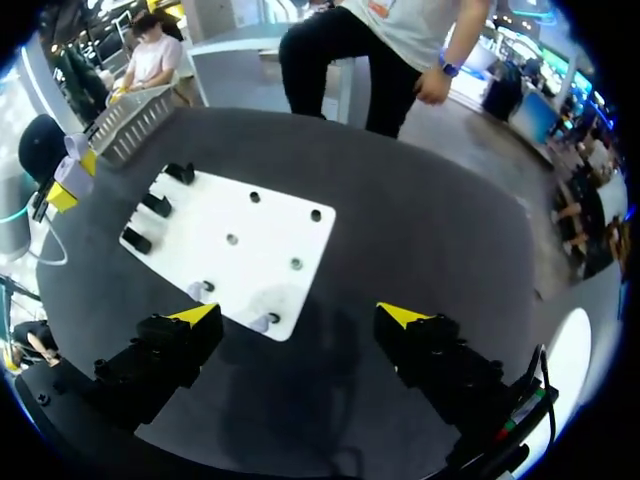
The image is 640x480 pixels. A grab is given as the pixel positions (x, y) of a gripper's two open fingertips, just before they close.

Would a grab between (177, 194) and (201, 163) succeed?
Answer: Yes

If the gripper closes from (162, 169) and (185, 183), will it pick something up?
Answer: No

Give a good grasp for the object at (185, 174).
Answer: [[165, 178], [201, 179]]

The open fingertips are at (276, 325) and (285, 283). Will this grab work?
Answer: No

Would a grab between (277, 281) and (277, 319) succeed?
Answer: No

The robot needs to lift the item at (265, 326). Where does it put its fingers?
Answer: [[266, 305], [266, 343]]

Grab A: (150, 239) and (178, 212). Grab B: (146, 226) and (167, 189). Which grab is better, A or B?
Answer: B

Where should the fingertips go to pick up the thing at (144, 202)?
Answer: [[150, 226], [169, 190]]

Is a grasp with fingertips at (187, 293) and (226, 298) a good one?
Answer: Yes

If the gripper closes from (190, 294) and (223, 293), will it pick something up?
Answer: Yes

